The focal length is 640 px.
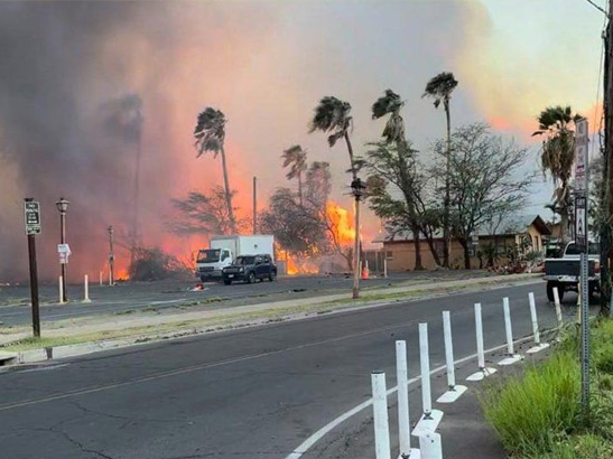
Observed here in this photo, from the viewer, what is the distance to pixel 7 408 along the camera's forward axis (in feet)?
25.8

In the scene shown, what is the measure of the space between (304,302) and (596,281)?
9.44 m

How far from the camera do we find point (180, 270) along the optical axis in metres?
60.8

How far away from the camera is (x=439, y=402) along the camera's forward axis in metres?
6.95

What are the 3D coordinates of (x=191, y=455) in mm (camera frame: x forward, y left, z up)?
(5553, 992, -1949)

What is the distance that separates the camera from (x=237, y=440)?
5.94m

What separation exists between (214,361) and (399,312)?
8.51m

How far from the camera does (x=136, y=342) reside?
13.9 metres

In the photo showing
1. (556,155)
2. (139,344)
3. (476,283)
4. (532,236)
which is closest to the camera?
(139,344)

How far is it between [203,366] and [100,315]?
11299 millimetres

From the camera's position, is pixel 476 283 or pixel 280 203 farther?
pixel 280 203

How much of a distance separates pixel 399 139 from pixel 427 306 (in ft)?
98.5

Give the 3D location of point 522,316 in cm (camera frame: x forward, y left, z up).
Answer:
(1549, -537, -216)

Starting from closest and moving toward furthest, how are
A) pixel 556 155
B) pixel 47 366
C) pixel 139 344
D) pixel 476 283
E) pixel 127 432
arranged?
1. pixel 127 432
2. pixel 47 366
3. pixel 139 344
4. pixel 476 283
5. pixel 556 155

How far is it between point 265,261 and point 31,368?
30065 mm

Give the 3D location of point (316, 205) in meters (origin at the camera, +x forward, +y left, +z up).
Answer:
(61.14, -0.99, 2.31)

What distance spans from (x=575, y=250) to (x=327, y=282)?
61.5ft

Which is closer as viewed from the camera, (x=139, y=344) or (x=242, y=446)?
(x=242, y=446)

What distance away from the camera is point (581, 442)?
4701mm

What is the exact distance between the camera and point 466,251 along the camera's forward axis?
4518 cm

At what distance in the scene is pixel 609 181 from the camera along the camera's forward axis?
40.9 ft

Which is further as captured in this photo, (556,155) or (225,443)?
(556,155)

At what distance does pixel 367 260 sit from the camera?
57.9 meters
